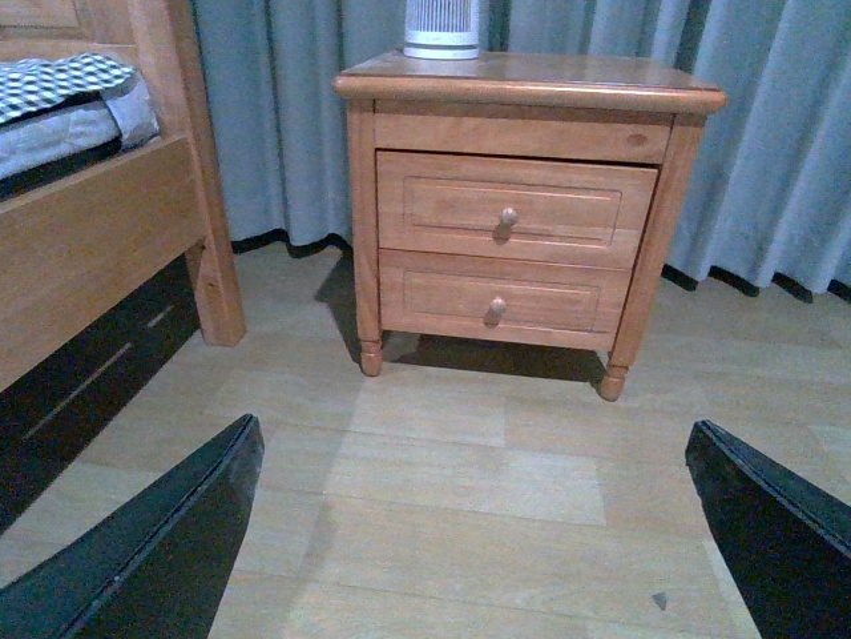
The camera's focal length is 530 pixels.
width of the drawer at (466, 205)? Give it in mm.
It measures about 133mm.

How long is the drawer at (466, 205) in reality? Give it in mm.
Somewhere around 358mm.

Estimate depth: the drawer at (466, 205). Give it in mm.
722mm, roughly.

